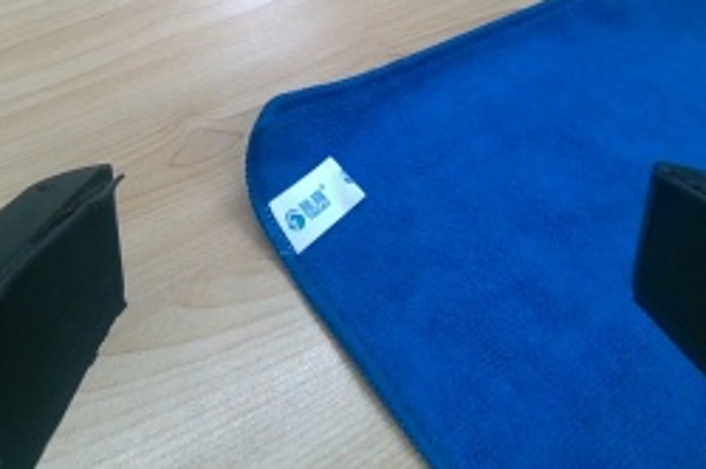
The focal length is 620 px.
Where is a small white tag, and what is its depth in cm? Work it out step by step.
Position in the image: (317, 202)
Opposite edges: (298, 183), (332, 224)
Apparent size = √((332 − 298)² + (224 − 183)²) = 53 px
Actual size ≈ 2.0 cm
Distance from the camera = focal length × actual size / apparent size = 620 × 2.0 / 53 = 23.4 cm
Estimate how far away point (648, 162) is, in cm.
26.6
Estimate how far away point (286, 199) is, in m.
0.227
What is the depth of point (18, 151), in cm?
22.7
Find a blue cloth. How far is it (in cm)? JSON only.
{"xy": [498, 137], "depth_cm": 26.2}
